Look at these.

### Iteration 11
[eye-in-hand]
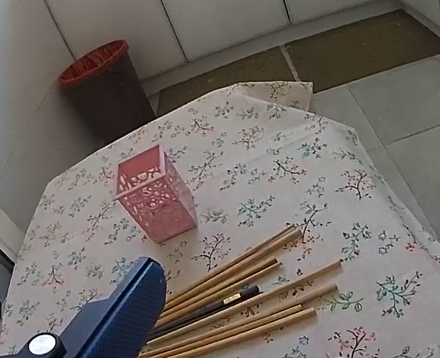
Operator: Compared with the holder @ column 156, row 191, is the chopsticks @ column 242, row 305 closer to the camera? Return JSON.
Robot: {"result": true}

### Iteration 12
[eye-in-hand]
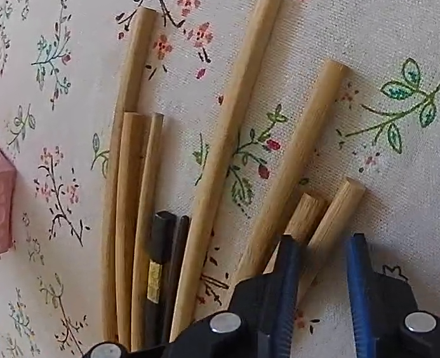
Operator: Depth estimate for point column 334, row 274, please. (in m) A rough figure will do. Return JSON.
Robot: {"result_m": 0.12}
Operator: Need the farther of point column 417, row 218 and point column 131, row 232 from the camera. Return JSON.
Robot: {"result": "point column 131, row 232"}
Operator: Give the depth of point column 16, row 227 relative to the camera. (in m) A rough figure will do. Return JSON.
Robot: {"result_m": 0.24}

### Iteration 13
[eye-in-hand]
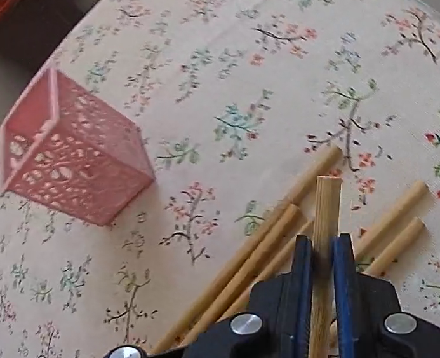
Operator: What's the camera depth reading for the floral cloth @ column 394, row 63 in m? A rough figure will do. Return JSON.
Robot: {"result_m": 0.22}
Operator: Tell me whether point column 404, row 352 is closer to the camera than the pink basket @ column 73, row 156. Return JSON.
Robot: {"result": true}
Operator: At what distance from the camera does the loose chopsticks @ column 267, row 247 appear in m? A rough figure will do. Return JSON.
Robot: {"result_m": 0.22}
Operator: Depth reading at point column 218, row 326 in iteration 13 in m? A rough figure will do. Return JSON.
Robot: {"result_m": 0.08}
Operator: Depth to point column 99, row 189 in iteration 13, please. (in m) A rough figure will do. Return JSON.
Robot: {"result_m": 0.28}
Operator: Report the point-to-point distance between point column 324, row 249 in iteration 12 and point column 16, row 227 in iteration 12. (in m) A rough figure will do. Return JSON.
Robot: {"result_m": 0.21}
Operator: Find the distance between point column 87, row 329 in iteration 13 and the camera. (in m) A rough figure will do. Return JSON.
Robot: {"result_m": 0.29}
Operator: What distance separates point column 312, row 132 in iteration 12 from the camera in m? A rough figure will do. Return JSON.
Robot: {"result_m": 0.12}
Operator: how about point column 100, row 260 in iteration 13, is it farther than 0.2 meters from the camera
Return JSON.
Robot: {"result": true}
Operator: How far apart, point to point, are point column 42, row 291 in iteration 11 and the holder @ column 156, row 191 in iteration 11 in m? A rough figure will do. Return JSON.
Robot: {"result_m": 0.28}
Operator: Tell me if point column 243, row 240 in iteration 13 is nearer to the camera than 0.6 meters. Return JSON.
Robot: {"result": true}
